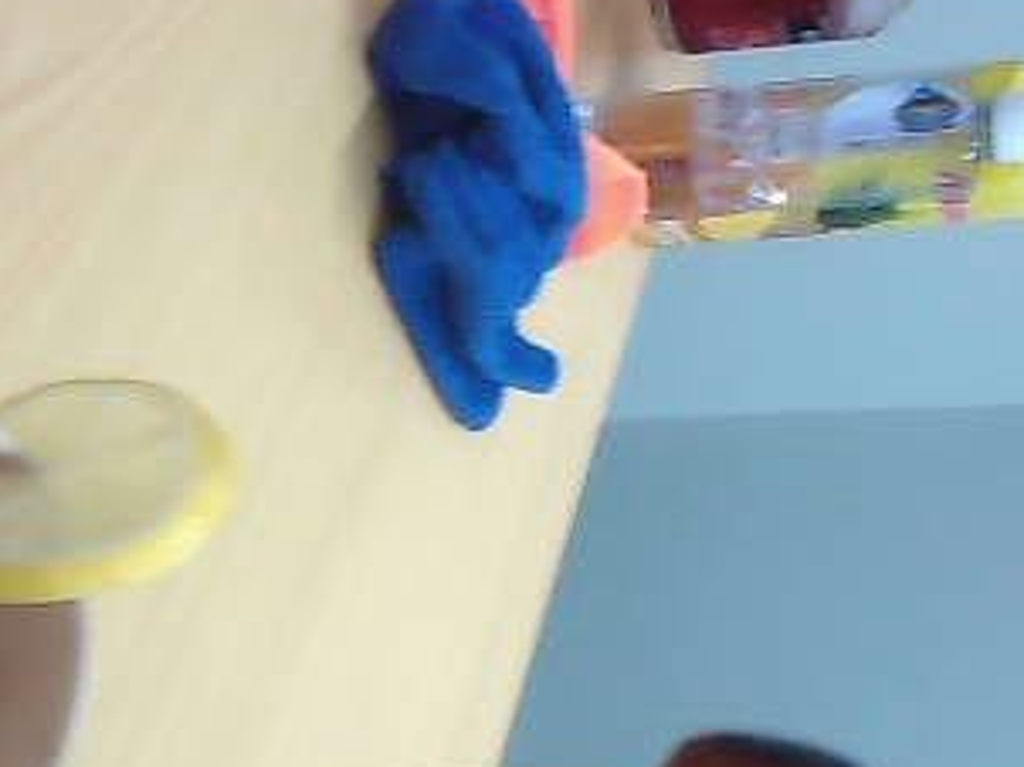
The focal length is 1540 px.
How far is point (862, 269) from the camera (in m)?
2.267
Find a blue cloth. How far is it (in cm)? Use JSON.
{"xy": [483, 181], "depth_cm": 58.0}
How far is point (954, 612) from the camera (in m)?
2.186
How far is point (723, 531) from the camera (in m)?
2.379
